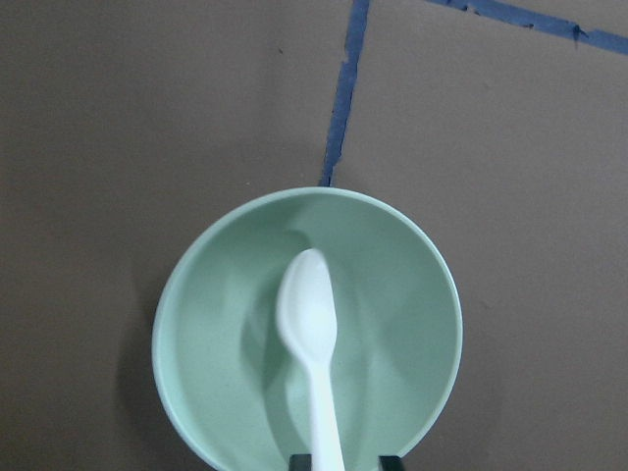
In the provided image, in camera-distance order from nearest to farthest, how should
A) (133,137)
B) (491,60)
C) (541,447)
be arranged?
(133,137) → (491,60) → (541,447)

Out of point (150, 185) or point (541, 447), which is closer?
point (150, 185)

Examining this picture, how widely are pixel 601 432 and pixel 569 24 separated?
0.819 ft

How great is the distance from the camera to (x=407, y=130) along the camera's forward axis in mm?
252

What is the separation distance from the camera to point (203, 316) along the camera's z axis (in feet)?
0.732

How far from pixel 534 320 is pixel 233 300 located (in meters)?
0.179

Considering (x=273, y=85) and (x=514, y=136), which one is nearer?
(x=273, y=85)

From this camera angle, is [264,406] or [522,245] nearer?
[264,406]

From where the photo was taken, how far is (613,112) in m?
0.270

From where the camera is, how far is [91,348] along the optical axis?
23.8 cm

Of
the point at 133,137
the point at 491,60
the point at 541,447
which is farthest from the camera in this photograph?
the point at 541,447

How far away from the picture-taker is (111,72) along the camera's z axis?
0.228 meters

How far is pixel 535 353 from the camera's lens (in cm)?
27.6

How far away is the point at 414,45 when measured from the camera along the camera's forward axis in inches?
9.80

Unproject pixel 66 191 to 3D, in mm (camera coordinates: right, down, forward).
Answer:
(-125, -23, 230)

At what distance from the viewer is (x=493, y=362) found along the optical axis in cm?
27.2

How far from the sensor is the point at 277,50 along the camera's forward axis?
0.239 m

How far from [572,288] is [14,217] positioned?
31.3cm

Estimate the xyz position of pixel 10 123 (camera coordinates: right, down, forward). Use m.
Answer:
(-0.150, -0.057, 0.224)

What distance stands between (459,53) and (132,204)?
19.5 centimetres

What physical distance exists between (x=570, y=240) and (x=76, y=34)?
29.4 centimetres

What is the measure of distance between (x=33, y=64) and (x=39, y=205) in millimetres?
69

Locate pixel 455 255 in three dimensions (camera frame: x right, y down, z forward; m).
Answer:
(0.081, 0.010, 0.263)
